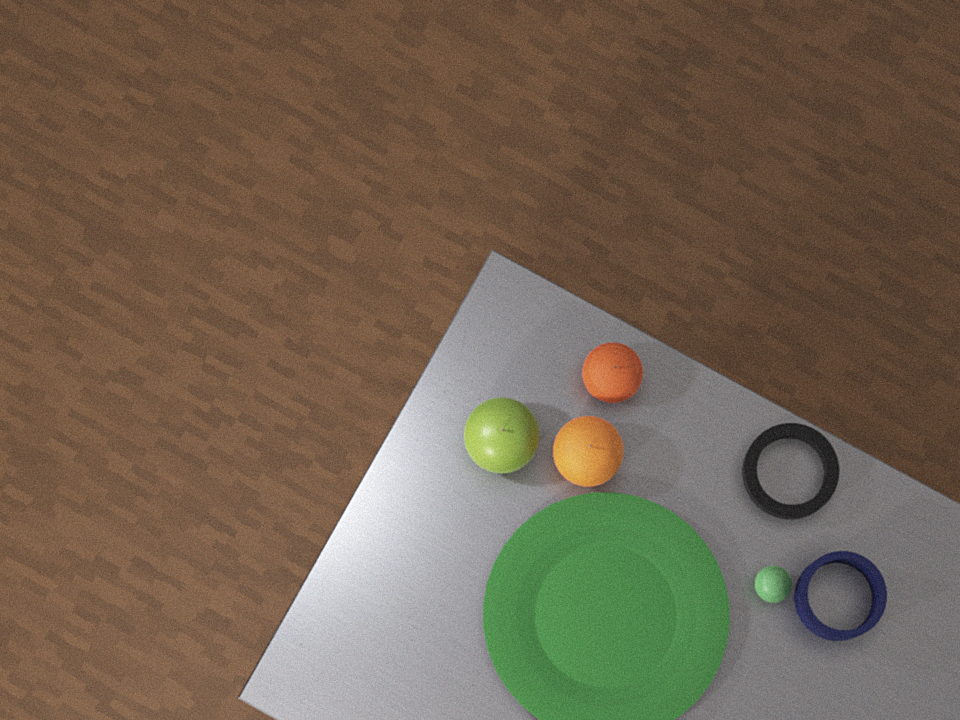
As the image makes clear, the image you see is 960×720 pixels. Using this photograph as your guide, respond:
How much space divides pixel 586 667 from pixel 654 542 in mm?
154

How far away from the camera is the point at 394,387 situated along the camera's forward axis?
3.538 m

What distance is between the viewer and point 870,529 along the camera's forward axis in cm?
276.1

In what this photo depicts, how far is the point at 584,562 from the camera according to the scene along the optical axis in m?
2.749

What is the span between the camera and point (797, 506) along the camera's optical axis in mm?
2741

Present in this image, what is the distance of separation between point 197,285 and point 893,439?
996mm

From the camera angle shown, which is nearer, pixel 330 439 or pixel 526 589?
pixel 526 589

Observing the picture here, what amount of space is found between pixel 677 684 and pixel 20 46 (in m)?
1.482

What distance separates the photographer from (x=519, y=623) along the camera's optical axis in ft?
8.964

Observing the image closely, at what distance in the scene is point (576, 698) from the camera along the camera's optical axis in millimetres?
2718

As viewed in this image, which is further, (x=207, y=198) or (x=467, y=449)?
(x=207, y=198)

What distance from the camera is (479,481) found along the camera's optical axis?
2.768 metres

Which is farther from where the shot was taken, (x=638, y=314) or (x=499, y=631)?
(x=638, y=314)

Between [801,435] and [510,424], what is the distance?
32.1cm

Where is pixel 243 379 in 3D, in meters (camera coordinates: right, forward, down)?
(-0.330, 3.538, 0.027)

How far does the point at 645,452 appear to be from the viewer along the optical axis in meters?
2.775

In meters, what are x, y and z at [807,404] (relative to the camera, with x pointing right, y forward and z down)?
(0.456, 3.537, 0.062)
